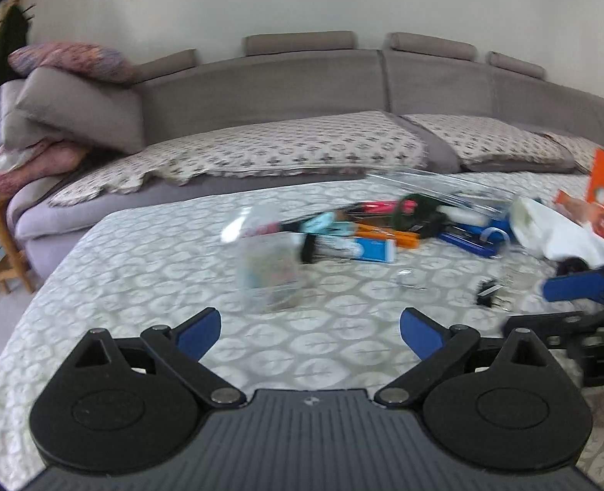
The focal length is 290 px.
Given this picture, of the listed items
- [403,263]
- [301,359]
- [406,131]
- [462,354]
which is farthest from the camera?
[406,131]

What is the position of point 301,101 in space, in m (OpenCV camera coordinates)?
(-0.009, -0.707, 1.304)

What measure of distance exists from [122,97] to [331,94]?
3.395 feet

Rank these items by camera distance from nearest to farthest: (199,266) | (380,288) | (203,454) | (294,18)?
(203,454)
(380,288)
(199,266)
(294,18)

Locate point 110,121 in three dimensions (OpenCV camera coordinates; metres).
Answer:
(-0.825, -0.522, 0.951)

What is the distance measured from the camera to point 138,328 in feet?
0.622

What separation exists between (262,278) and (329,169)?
0.573 metres

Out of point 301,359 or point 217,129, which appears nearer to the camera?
point 301,359

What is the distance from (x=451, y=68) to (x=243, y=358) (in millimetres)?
1758

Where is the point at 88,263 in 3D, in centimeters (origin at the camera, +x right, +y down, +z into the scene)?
(-25.4, 2.1, 27.3)

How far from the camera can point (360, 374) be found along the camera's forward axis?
5.90 inches

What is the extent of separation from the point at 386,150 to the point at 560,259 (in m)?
0.627

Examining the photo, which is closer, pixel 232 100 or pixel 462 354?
pixel 462 354

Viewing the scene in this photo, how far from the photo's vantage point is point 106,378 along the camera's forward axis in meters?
0.058

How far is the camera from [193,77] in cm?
119.5

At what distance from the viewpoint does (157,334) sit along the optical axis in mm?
86

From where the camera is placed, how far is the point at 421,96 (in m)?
1.316

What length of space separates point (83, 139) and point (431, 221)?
1269 mm

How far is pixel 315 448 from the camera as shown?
1.78 inches

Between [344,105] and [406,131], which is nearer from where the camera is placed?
[406,131]

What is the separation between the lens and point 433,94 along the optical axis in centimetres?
131.3

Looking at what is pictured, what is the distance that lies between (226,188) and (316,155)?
252 mm

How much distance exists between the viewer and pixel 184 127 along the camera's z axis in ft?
4.264
